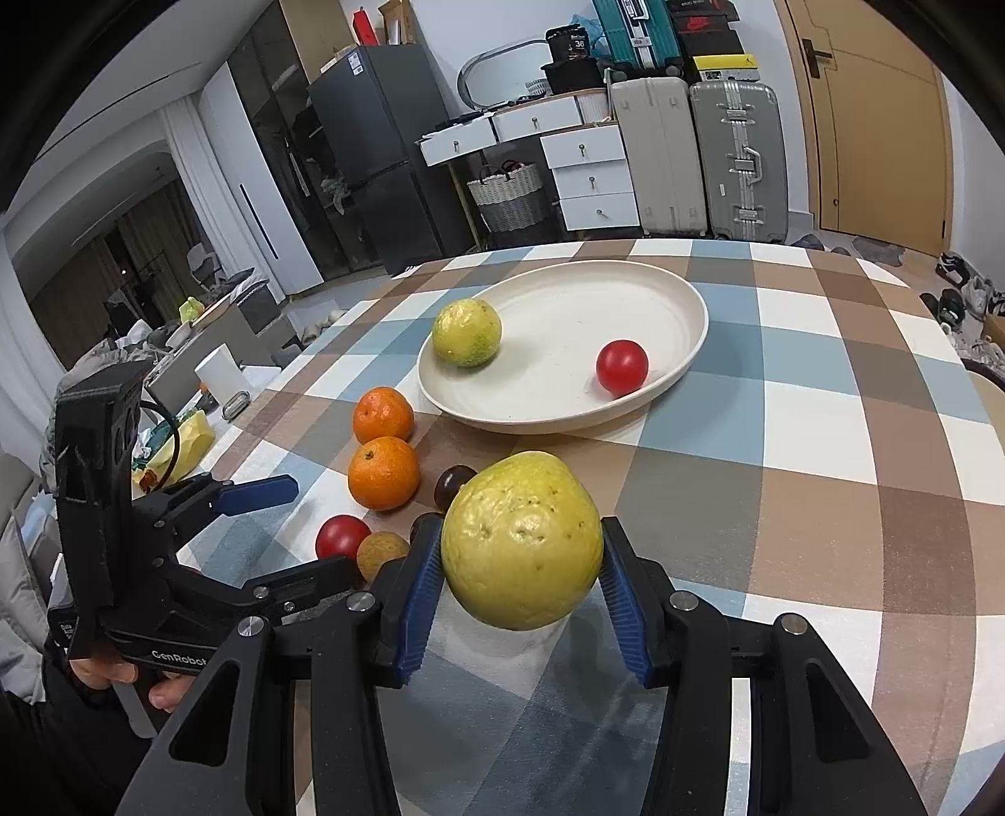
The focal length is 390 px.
Q1. Does a 3 in opening suffice to grasp the fruit located at [521, 542] across its width? Yes or no?
A1. yes

Q2. Not the pixel distance, the real one: how far is the fruit located at [521, 542] from the round plate located at [559, 312]? Use inches.
A2. The actual distance between the fruit located at [521, 542] and the round plate located at [559, 312] is close to 10.3 in.

